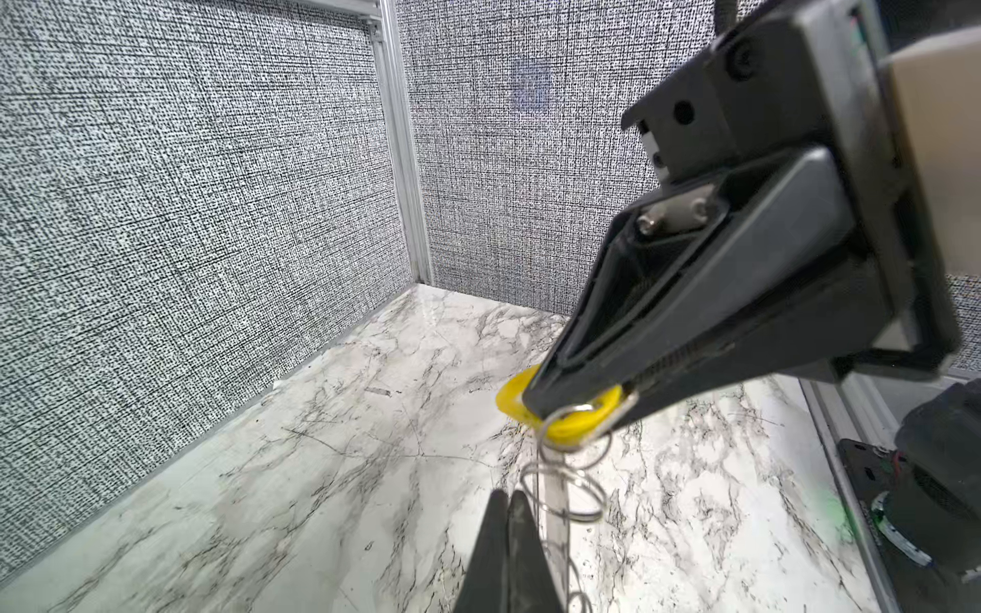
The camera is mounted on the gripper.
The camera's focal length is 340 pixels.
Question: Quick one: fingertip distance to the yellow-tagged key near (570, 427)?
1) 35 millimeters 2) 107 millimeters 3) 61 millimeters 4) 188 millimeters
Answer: 1

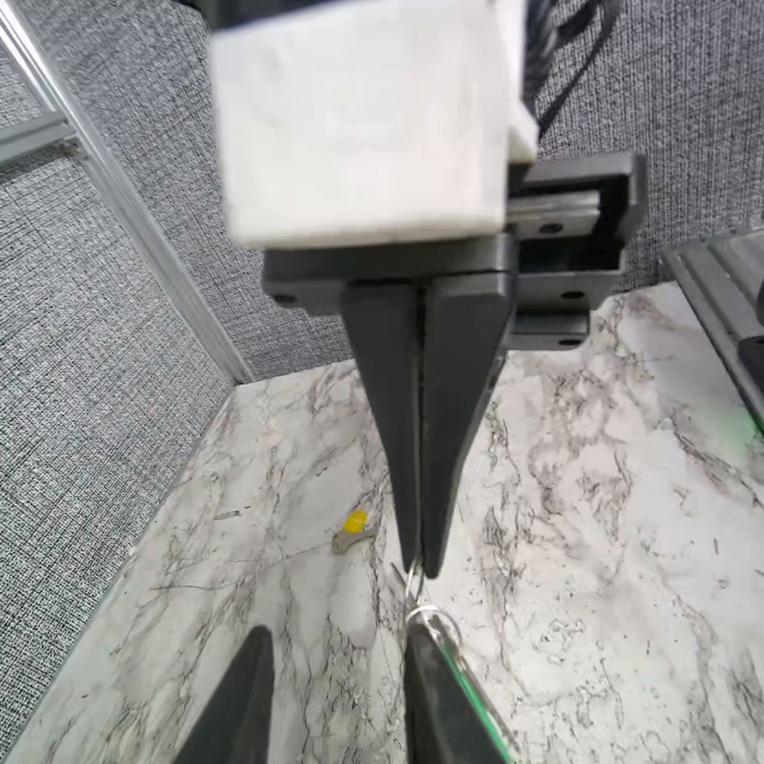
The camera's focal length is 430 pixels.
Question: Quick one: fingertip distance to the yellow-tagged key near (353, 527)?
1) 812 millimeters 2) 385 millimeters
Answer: 2

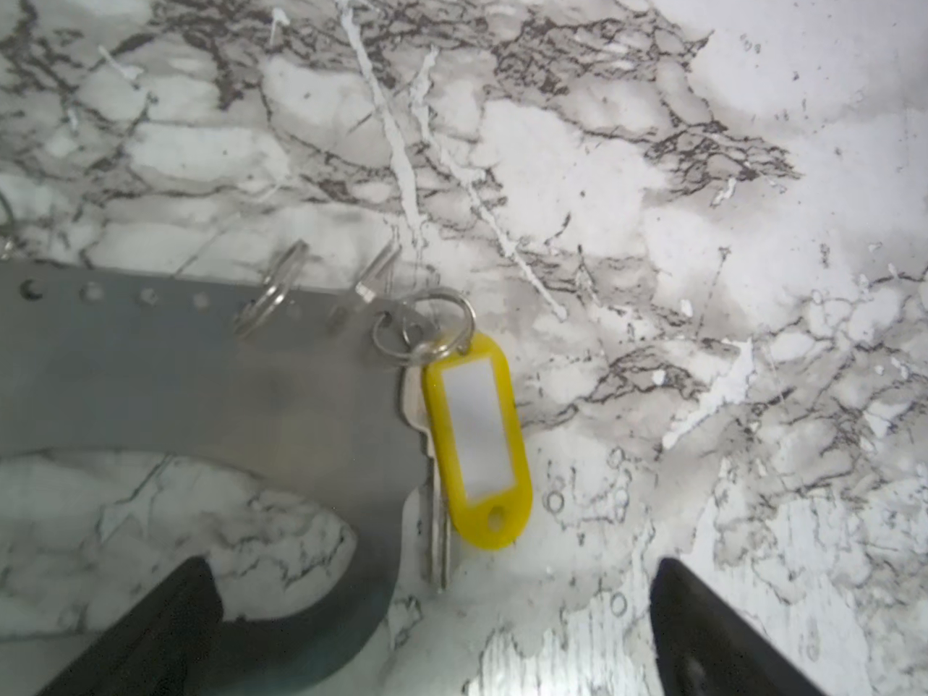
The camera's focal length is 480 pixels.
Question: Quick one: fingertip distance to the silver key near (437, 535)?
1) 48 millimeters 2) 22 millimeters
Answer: 2

